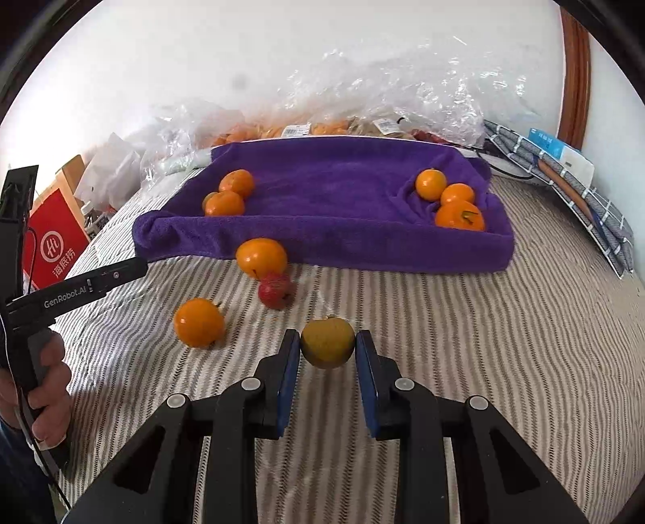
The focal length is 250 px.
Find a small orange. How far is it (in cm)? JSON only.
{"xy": [198, 321], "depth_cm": 13.4}
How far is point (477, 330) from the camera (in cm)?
14.0
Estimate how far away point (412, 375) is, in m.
0.13
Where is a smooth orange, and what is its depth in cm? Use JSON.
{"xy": [258, 257], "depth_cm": 16.6}
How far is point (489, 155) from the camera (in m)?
0.29
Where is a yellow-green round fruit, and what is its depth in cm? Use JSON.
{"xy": [327, 341], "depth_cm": 11.2}
